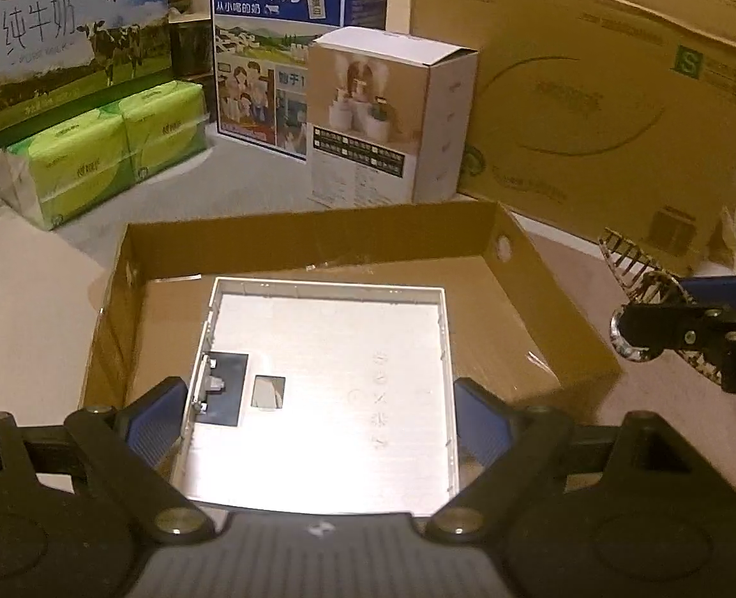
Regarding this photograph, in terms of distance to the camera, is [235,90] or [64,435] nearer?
[64,435]

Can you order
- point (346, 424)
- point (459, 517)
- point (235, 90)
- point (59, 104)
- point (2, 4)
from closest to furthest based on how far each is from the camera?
point (459, 517) < point (346, 424) < point (2, 4) < point (59, 104) < point (235, 90)

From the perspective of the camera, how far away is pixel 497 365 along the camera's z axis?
36.7 cm

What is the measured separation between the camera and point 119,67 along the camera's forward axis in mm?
484

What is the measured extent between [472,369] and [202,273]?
9.61 inches

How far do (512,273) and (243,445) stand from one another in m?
0.33

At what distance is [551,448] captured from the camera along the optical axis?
0.273ft

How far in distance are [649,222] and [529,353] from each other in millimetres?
241

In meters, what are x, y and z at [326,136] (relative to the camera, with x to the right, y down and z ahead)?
(-0.041, -0.167, 0.469)

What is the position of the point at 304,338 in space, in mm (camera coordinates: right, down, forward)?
(-22, 14, 164)

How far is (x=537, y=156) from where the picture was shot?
496mm

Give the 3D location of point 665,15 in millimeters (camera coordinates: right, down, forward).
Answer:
(298, -264, 333)

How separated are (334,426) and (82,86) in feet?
1.75

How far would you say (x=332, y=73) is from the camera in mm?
421

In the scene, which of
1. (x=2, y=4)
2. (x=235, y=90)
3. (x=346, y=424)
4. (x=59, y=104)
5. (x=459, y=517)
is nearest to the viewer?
(x=459, y=517)

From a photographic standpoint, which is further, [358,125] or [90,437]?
[358,125]

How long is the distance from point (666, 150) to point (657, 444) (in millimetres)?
457

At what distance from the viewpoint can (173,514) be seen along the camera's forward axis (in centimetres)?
6.0

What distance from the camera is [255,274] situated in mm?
414

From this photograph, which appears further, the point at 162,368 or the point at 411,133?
the point at 411,133

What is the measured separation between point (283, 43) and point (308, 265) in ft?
0.97

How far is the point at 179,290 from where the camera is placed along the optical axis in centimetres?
39.2

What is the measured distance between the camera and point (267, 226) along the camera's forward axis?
1.274 ft
